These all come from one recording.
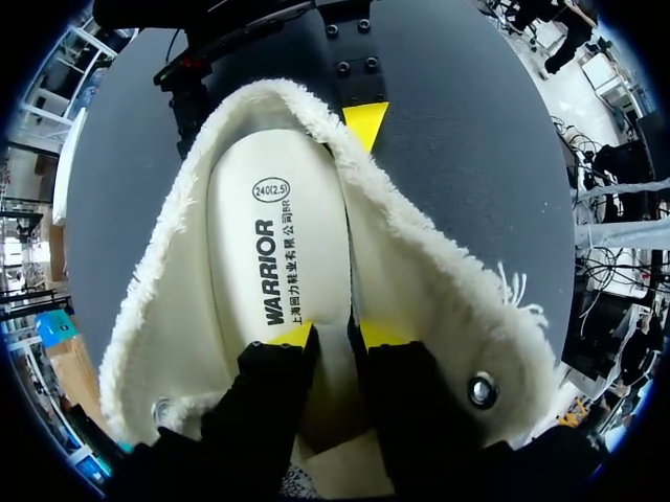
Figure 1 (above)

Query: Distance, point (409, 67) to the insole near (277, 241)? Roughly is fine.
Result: 145 mm
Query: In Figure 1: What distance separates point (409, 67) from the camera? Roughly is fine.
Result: 111 mm
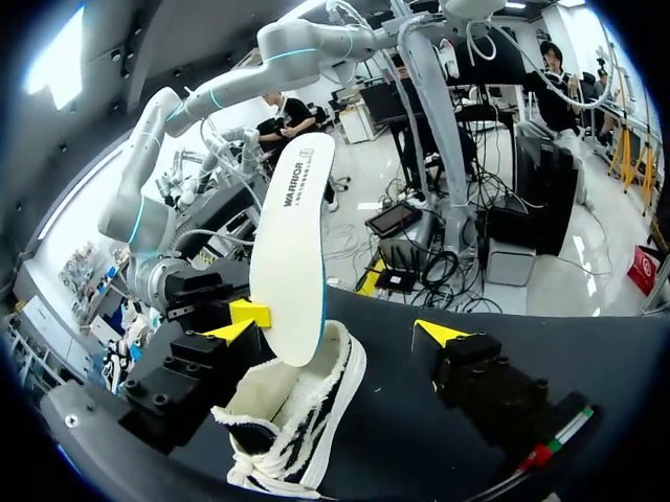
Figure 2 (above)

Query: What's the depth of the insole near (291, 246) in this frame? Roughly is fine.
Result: 191 mm
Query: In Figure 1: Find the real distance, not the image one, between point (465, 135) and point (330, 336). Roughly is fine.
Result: 138 mm
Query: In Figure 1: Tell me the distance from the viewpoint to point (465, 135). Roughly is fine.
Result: 110 mm
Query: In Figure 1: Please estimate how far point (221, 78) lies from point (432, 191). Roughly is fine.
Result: 176 mm
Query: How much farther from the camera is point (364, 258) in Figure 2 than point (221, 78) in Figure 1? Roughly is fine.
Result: 1391 mm
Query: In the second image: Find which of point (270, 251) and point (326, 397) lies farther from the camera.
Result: point (270, 251)
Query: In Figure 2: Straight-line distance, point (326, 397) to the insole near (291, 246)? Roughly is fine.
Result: 135 mm
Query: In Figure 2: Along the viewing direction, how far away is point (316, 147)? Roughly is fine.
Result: 215 mm
